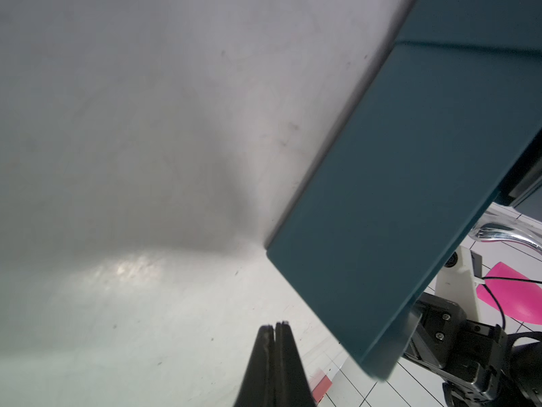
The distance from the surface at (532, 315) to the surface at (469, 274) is 13.4 inches.
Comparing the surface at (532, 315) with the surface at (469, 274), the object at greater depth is the surface at (532, 315).
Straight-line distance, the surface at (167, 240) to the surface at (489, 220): 22.1 inches.
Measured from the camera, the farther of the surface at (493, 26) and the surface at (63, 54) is the surface at (493, 26).
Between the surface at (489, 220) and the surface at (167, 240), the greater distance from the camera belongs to the surface at (489, 220).
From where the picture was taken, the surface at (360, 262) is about 3.6 inches away.
